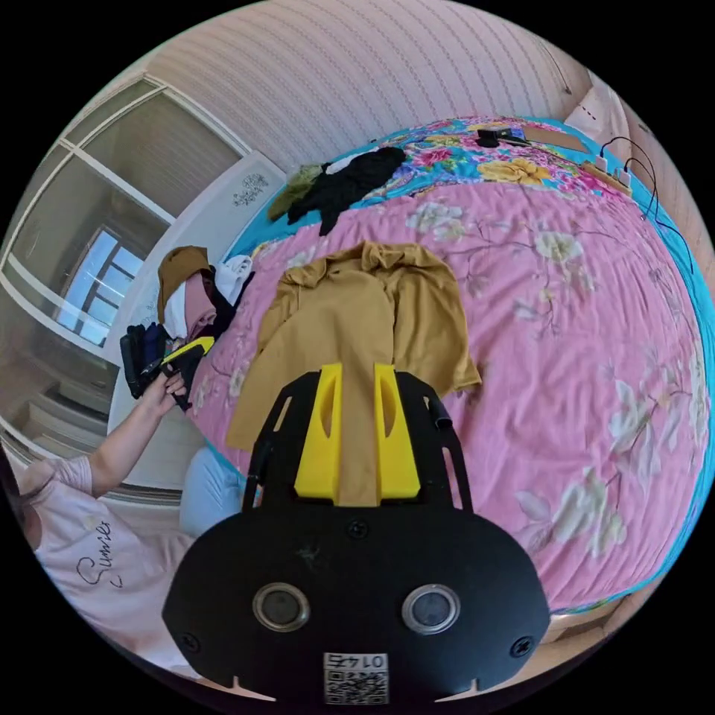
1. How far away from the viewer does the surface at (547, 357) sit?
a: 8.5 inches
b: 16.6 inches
a: 8.5 inches
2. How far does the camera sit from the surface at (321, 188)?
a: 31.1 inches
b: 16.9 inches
a: 31.1 inches
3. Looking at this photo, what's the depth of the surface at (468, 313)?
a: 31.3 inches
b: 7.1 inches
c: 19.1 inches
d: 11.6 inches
d: 11.6 inches
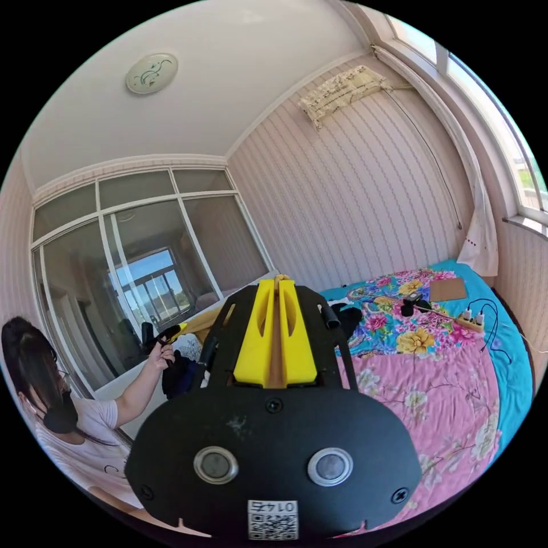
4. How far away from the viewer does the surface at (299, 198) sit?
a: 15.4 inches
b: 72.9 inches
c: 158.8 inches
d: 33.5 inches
b: 72.9 inches
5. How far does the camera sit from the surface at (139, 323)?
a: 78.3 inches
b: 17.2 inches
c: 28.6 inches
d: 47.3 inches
d: 47.3 inches
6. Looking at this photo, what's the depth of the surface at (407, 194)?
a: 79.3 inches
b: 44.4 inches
b: 44.4 inches
